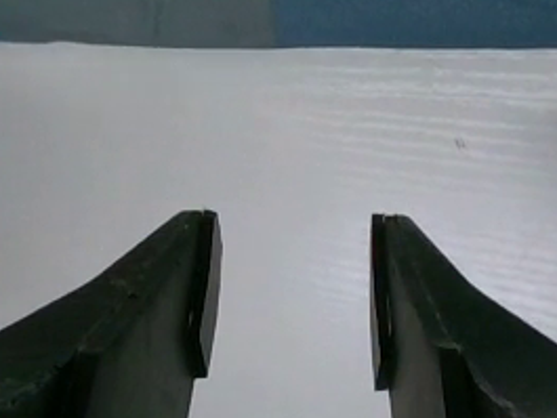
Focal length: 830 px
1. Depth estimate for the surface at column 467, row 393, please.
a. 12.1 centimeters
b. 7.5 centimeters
b
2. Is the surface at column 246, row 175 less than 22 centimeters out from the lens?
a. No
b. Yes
a
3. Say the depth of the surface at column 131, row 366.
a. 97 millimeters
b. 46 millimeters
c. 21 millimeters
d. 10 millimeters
a
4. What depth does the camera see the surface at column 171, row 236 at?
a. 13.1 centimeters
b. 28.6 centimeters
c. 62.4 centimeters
a
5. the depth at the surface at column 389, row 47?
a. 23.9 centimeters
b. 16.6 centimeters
a
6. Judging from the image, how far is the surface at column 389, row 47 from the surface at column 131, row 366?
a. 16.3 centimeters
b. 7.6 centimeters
a
